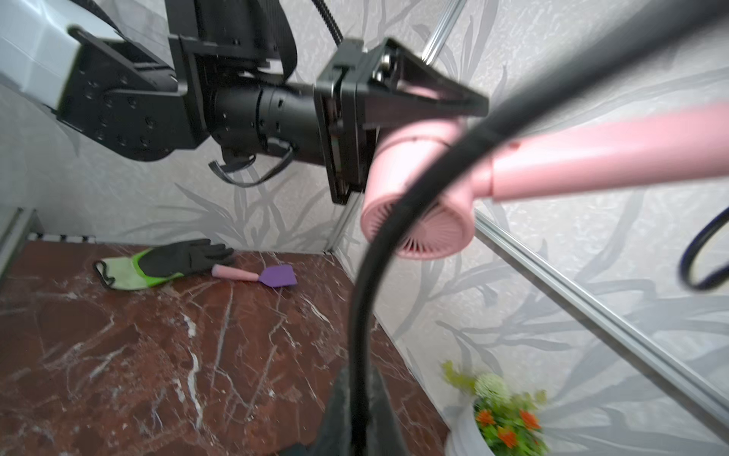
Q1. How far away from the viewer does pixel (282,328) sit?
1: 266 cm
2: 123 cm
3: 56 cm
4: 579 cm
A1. 3

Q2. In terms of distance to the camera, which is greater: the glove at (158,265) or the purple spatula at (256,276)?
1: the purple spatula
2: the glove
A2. 1

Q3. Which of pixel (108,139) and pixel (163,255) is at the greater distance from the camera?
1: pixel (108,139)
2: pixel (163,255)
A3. 2

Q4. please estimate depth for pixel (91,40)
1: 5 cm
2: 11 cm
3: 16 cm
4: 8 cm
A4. 3

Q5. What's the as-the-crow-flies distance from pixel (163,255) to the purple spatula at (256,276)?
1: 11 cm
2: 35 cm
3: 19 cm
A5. 3

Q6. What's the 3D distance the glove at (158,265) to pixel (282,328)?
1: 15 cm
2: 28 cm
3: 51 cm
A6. 2

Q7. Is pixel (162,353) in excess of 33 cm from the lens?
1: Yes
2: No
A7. 1

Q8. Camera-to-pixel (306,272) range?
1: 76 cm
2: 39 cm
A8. 1

